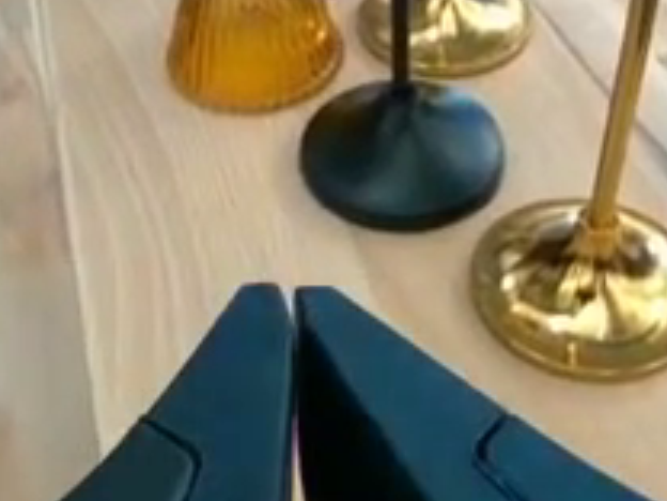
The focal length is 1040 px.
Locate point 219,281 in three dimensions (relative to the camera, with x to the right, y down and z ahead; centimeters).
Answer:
(-3.6, 0.9, 32.9)

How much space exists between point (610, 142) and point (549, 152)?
0.09 m

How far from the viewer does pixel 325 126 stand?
0.36 metres

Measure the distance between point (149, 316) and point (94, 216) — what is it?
0.05 metres

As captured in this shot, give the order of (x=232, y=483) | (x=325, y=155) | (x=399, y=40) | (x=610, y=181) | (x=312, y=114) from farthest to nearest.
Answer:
1. (x=312, y=114)
2. (x=325, y=155)
3. (x=399, y=40)
4. (x=610, y=181)
5. (x=232, y=483)

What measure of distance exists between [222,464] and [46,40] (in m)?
0.38

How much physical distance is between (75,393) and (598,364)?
26.4cm

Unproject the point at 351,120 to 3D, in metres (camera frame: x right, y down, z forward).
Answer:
(0.005, -0.044, 0.356)

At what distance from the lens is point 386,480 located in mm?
76

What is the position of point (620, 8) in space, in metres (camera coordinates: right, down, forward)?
(0.177, -0.152, 0.665)

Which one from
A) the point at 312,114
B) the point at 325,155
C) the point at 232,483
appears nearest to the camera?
the point at 232,483

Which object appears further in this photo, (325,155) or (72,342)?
(72,342)

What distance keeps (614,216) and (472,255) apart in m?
0.05

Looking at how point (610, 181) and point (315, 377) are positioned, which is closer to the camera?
point (315, 377)

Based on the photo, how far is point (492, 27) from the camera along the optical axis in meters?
0.40

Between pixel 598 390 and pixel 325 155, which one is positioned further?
pixel 325 155

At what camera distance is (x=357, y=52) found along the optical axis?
406 mm

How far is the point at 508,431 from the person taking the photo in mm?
76

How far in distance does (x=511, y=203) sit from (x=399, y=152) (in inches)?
1.57

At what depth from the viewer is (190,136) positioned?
37.7 centimetres

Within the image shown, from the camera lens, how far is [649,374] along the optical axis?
302 millimetres

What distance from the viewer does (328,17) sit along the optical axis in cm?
39.1

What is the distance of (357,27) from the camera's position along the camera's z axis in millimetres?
416
